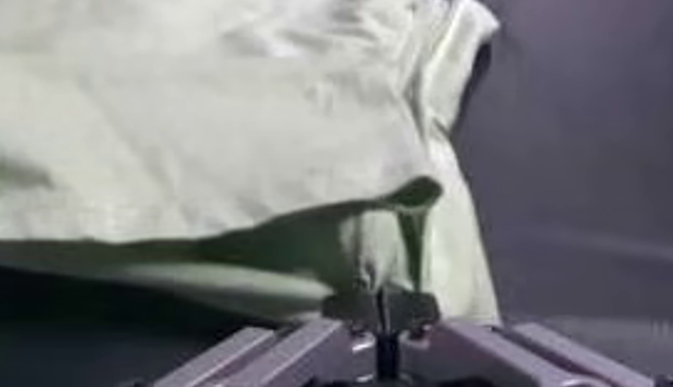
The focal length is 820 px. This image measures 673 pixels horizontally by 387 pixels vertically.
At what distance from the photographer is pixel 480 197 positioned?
30.1 centimetres

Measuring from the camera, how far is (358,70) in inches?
11.55

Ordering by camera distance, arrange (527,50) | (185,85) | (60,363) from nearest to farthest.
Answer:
(60,363) < (185,85) < (527,50)

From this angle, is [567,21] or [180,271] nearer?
[180,271]

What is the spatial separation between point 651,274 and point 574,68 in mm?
125

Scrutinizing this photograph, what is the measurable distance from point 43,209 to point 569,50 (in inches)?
9.80

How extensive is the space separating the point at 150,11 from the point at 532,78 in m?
0.170

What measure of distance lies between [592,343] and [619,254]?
0.044 m

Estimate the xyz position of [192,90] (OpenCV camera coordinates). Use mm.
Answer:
(-51, -36, 285)

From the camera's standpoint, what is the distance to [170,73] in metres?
0.294

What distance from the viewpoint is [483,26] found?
358mm

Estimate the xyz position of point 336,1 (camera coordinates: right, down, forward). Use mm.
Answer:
(0, -85, 355)

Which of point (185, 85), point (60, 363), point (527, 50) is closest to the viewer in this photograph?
point (60, 363)

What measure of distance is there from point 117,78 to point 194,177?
58 mm

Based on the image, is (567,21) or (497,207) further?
(567,21)

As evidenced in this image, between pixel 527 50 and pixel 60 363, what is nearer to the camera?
pixel 60 363

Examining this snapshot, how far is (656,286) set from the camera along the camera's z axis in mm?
275

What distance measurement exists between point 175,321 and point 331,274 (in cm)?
5.1

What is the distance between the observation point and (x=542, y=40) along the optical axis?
1.276 feet

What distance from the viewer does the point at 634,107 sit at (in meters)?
0.351

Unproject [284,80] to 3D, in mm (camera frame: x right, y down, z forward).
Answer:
(-19, -41, 290)

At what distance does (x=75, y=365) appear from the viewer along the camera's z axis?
24.0 centimetres

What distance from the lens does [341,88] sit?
0.947ft
